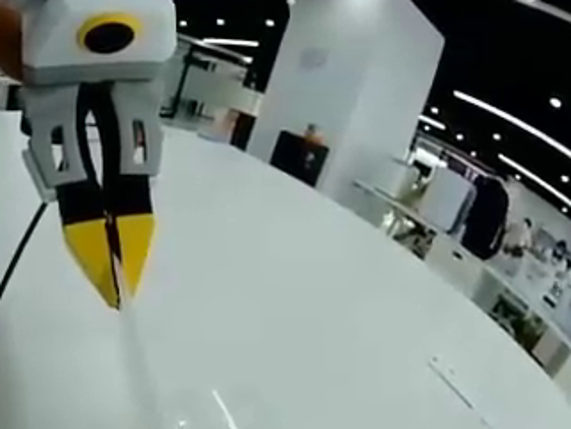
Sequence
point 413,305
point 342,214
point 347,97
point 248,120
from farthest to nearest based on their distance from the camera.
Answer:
point 248,120 → point 347,97 → point 342,214 → point 413,305

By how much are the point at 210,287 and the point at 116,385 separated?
217mm

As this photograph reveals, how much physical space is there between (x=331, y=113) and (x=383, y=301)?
234.4 centimetres

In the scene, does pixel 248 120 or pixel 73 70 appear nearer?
pixel 73 70

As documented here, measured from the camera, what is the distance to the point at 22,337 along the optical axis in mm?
247

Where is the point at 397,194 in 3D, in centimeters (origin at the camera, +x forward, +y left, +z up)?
(272.7, -83.3, 17.8)

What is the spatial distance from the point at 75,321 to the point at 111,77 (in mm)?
235

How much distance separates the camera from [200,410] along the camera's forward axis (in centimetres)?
26.4

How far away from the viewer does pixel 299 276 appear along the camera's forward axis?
2.015 feet

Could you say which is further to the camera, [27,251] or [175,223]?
[175,223]

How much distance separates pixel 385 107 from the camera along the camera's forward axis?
9.482 ft

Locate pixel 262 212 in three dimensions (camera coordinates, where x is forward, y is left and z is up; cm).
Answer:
(89.3, 5.4, 0.4)

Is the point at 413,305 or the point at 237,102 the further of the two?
the point at 237,102

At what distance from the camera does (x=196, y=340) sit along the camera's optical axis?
1.143 feet

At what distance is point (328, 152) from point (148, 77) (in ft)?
8.744

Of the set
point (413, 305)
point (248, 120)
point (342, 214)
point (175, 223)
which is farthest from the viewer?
point (248, 120)

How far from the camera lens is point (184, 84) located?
226.33 inches

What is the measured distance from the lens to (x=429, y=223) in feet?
7.890

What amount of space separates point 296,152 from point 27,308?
2591 millimetres

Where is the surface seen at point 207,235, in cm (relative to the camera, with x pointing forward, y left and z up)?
(61.9, 13.0, -3.5)

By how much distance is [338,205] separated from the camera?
1.416m

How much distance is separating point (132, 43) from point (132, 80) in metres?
0.032

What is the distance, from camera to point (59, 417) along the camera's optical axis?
19.6cm
